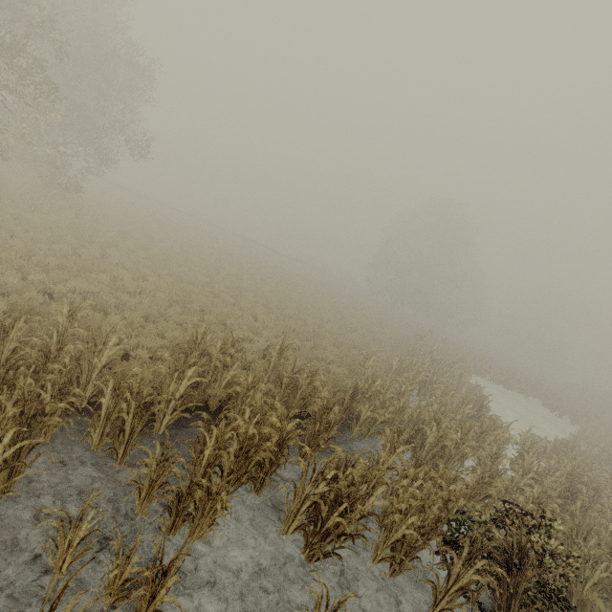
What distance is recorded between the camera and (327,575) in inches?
207

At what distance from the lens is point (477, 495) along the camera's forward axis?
7840 mm

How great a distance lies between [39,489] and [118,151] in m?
24.0

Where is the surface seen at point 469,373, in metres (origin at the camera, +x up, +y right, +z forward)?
(-4.58, 11.15, 20.80)

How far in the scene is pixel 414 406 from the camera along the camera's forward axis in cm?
1173

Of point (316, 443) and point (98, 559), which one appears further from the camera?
point (316, 443)

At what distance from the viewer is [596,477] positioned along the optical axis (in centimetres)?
1211

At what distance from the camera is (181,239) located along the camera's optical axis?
25.0 m

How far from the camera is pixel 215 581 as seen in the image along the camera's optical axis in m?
4.47

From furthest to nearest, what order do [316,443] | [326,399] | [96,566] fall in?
[326,399] → [316,443] → [96,566]

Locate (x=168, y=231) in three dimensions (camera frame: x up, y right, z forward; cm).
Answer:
(637, -1180, 2631)

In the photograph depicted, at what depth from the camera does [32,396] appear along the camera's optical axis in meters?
5.07

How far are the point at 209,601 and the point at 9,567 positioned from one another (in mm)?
2497

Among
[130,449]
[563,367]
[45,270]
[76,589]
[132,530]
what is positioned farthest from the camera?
[563,367]

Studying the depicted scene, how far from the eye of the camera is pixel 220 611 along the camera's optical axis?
4.18 m

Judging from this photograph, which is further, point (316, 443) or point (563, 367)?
point (563, 367)

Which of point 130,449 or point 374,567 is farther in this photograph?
point 374,567

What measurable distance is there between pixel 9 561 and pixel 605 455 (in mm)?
26811

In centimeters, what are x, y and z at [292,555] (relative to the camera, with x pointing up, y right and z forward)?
(-433, -24, 532)
